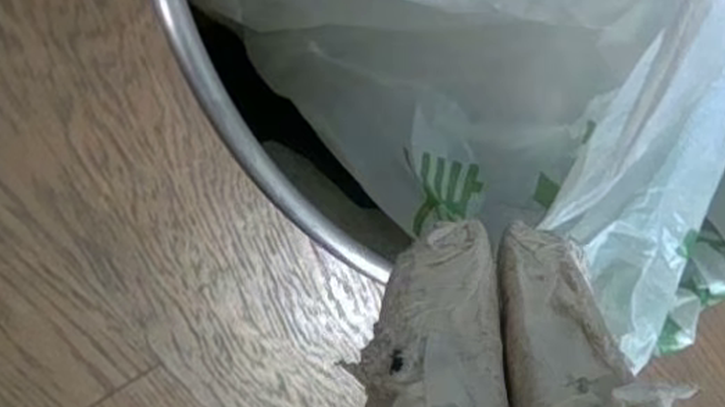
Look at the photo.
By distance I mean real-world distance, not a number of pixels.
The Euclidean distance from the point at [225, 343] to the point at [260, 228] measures 7.8 cm.
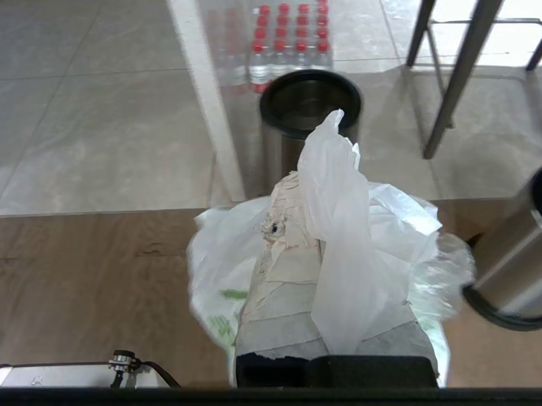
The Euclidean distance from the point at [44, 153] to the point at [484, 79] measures 144.5 cm.
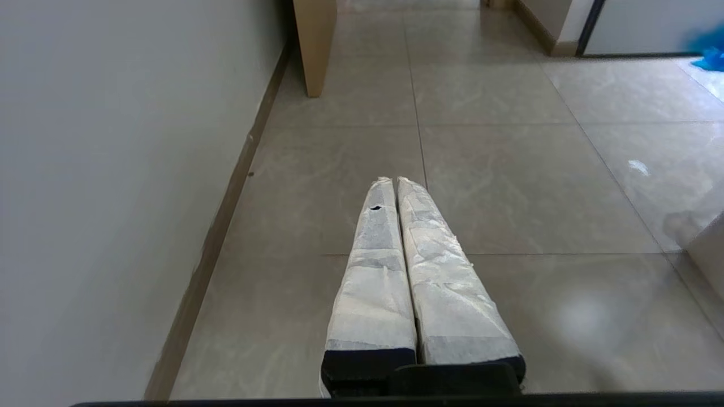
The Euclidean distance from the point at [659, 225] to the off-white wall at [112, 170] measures 135.4 cm.
